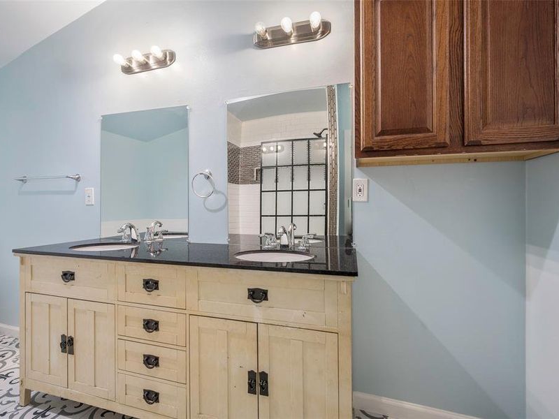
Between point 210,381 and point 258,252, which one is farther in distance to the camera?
point 258,252

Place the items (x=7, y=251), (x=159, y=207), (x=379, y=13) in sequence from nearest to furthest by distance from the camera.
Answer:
(x=379, y=13), (x=159, y=207), (x=7, y=251)

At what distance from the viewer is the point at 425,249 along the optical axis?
1.49m

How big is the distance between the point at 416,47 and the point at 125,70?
6.22ft

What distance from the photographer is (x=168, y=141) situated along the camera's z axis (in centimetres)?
198

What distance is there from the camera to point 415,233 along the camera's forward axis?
151 cm

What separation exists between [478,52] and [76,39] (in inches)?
105

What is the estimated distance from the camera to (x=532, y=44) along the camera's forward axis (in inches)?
41.7

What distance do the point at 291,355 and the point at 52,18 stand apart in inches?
112

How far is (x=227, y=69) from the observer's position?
1.83 meters

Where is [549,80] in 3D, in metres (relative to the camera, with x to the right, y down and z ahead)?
(0.97, -0.46, 1.04)

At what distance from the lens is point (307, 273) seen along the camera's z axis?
109 centimetres

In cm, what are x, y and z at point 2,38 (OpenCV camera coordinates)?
(-215, -133, 221)

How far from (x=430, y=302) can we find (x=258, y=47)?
5.70 feet

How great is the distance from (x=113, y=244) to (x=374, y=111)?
1.79 metres

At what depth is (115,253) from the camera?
149 centimetres

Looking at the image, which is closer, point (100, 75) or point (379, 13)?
point (379, 13)

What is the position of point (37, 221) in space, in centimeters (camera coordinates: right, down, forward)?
(-201, 10, 238)

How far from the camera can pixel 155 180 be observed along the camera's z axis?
200cm

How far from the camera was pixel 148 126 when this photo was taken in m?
2.03

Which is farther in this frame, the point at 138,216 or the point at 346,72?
the point at 138,216

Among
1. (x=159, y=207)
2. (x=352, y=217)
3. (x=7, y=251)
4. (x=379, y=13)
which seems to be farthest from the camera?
(x=7, y=251)

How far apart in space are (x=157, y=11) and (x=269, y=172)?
140 centimetres
